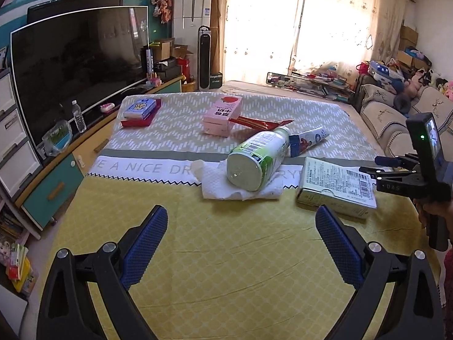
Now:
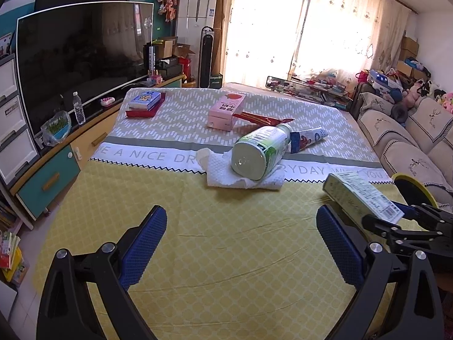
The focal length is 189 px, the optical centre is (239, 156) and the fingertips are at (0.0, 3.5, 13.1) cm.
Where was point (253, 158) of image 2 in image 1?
[249, 169]
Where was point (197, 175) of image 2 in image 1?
[193, 187]
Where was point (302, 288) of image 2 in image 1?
[300, 302]
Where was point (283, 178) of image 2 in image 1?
[282, 186]
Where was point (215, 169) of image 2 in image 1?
[210, 182]
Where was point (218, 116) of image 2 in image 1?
[213, 122]
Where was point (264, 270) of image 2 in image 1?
[262, 285]
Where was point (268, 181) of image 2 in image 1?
[266, 191]
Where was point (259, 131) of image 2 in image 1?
[255, 138]
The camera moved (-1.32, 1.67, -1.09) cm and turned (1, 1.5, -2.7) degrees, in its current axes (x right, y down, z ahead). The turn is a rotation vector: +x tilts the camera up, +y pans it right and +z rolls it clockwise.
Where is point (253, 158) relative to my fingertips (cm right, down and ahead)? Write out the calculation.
Match in image 1: (249, 169)
Lens distortion: small
Without the rotation = (249, 169) rotated by (-1, -1.5, 2.7) degrees = (243, 173)
Disparity in y = 173 - 158 = 15 px
Pixels from centre = 173 - 156 = 17 px
Depth = (focal length · move down - pixels from centre · move ahead) / disparity = (189 · 1.67 - 17 · (-1.09)) / 15 = (315.63 - (-18.53)) / 15 = 334.16 / 15 = 22.3 cm
Right of the camera = (x - centre x) · depth / focal length = (253 - 239) · 22.3 / 189 = 1.7 cm
Down from the camera = (y - centre y) · depth / focal length = (158 - 156) · 22.3 / 189 = 0.2 cm
Offset = (right, down, depth) - fingertips = (1.7, 0.2, 22.3) - (0.0, 3.5, 13.1) = (1.7, -3.3, 9.2) cm
If I closed now, would that point be between the fingertips? no
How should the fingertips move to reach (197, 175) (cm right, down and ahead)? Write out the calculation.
Match in image 1: (193, 187)
Lens distortion: small
Without the rotation = (193, 187) rotated by (-1, -1.5, 2.7) degrees = (186, 188)
Disparity in y = 188 - 175 = 13 px
Pixels from centre = 188 - 156 = 32 px
Depth = (focal length · move down - pixels from centre · move ahead) / disparity = (189 · 1.67 - 32 · (-1.09)) / 13 = (315.63 - (-34.88)) / 13 = 350.51 / 13 = 27.0 cm
Right of the camera = (x - centre x) · depth / focal length = (197 - 239) · 27.0 / 189 = -6.0 cm
Down from the camera = (y - centre y) · depth / focal length = (175 - 156) · 27.0 / 189 = 2.7 cm
Offset = (right, down, depth) - fingertips = (-6.0, 2.7, 27.0) - (0.0, 3.5, 13.1) = (-6.0, -0.8, 13.9) cm
If I closed now, would that point be between the fingertips? no
